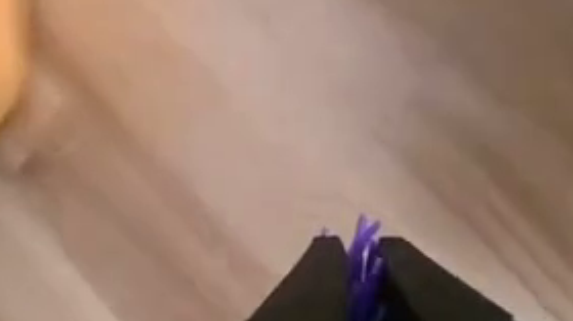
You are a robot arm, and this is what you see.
does the spot at pixel (x=222, y=289) sit further than 300 millimetres away from the lens no
The spot at pixel (x=436, y=103) farther than the spot at pixel (x=312, y=287) by? Answer in mm. Roughly is fine. Spell it out. ninety-three millimetres
Please give distance of the spot at pixel (x=289, y=213) from the spot at pixel (x=213, y=148). Answer in mm. Roughly is fine. Spell it out. thirty-one millimetres
Estimate the distance between the camera and the spot at pixel (x=213, y=148). Answer in mm. Roughly is fine. Spell it out. two hundred four millimetres
distance camera the spot at pixel (x=289, y=213)
Answer in mm. Roughly is fine. Spell it out. one hundred ninety-six millimetres
Let me check the distance from the spot at pixel (x=131, y=135) to the spot at pixel (x=307, y=82). Answer in mm. Roughly is fine. Spell it out. sixty-three millimetres
